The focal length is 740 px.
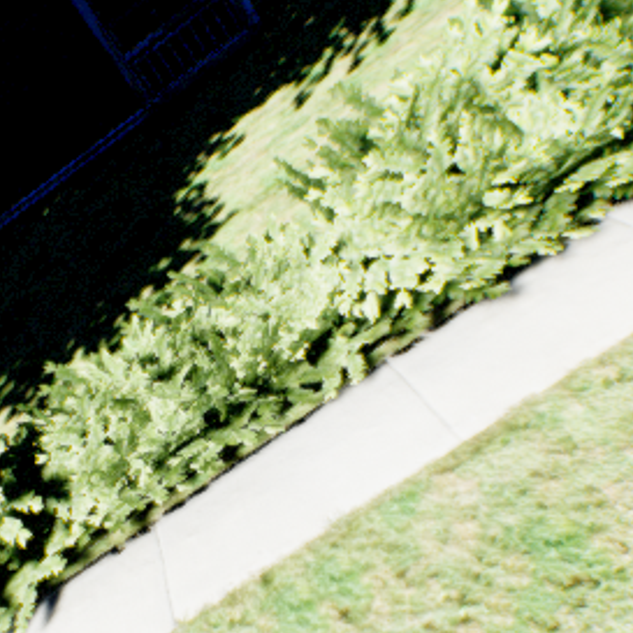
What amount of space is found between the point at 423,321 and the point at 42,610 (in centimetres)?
375

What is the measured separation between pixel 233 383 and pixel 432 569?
2.34 m

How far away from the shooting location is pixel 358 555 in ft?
14.5

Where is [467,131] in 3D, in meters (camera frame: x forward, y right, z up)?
(5.75, 1.00, 1.23)

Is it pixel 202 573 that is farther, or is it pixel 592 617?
pixel 202 573

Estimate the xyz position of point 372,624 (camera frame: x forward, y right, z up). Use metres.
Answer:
(4.00, 0.31, -1.74)

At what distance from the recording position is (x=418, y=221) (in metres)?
5.65

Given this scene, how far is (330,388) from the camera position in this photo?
18.5 ft

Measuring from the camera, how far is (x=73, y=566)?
5723 mm

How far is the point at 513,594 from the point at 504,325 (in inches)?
83.7

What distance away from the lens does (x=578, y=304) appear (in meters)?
5.22

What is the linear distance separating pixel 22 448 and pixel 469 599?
13.1ft

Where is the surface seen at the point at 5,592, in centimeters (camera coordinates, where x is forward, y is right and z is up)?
(567, -263, -233)

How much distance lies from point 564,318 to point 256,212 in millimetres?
5040

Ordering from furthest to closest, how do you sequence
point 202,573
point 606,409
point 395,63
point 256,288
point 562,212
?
point 395,63
point 256,288
point 562,212
point 202,573
point 606,409

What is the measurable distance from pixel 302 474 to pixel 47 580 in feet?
8.11

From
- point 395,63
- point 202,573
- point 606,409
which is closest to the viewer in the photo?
point 606,409

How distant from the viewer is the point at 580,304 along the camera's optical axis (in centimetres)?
521

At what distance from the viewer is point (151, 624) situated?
480cm

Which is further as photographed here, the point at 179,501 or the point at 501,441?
the point at 179,501

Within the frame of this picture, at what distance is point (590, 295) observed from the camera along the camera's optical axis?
17.2 feet

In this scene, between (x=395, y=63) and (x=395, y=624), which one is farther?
(x=395, y=63)

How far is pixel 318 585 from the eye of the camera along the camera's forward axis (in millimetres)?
4390
